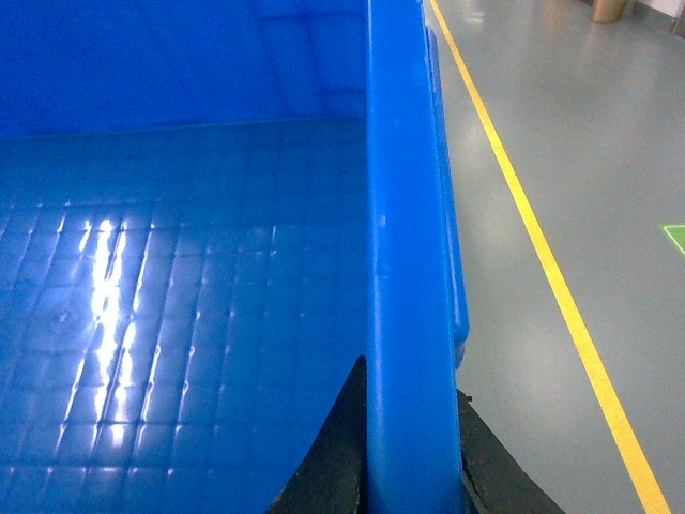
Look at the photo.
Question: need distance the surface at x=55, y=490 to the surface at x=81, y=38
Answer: 274 mm

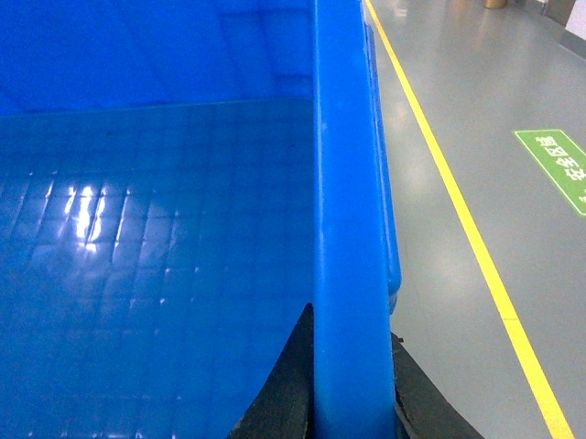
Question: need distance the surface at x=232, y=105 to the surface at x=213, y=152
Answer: 44 mm

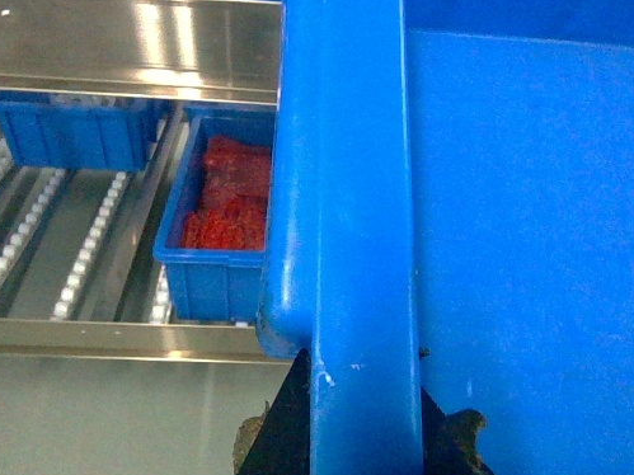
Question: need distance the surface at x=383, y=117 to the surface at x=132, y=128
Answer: 1269 mm

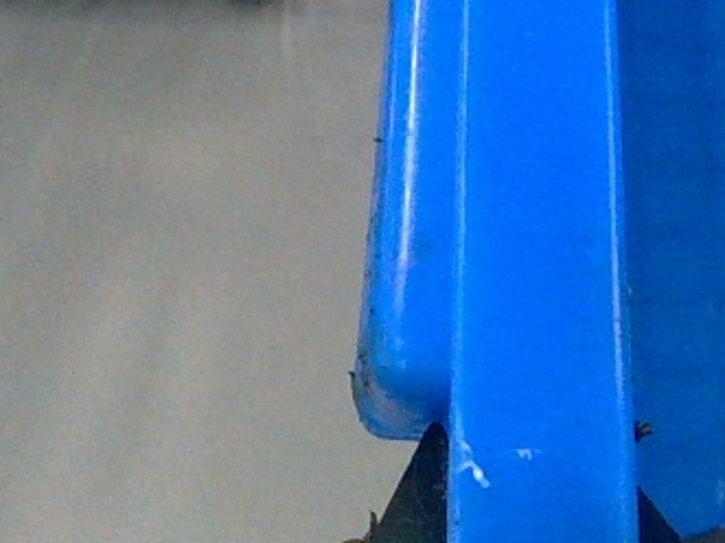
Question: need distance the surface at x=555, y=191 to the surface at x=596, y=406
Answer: 19 mm

